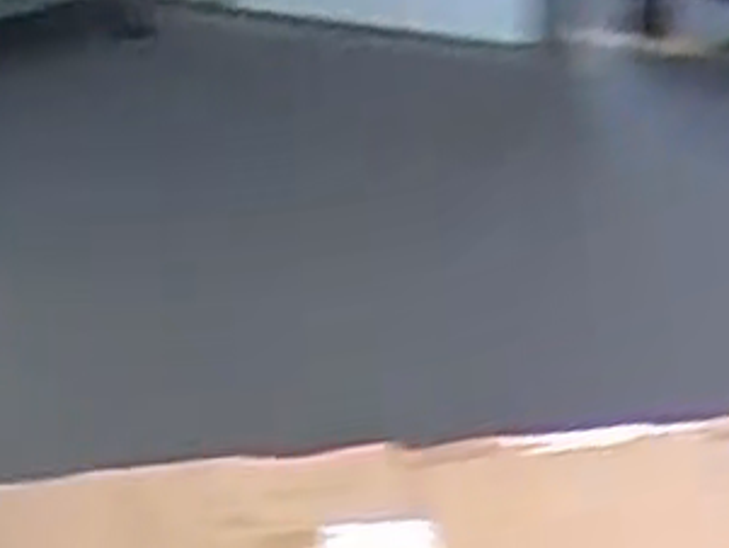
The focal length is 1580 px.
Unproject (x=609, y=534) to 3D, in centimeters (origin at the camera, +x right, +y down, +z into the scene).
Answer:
(22.1, 23.7, 145.6)

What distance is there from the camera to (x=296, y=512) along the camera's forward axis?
4.465 feet

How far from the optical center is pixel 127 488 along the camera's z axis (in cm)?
134.8

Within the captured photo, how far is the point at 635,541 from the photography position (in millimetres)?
1472

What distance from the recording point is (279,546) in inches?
51.33

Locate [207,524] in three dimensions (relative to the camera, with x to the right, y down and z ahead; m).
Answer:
(-0.131, 0.210, 1.310)

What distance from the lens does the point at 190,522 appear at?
4.304 feet

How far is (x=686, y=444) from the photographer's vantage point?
1465 millimetres

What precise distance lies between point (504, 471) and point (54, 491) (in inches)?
15.78

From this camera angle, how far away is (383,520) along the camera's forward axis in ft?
4.422

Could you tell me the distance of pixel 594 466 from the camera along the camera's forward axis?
4.776 feet

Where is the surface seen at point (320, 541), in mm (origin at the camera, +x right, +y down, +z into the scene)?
(-36, 221, 1300)

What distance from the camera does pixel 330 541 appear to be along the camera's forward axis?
1.302m
